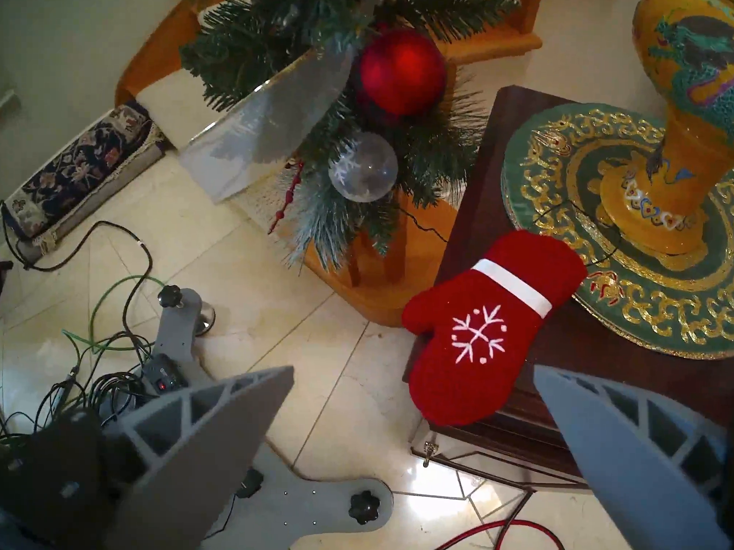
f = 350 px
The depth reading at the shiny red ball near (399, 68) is 0.258 m.
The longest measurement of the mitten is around 0.122 m.
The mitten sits 0.195 m from the camera.
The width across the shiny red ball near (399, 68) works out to 0.070 m.
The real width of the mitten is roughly 0.064 m.
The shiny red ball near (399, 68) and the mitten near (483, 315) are 0.198 m apart.
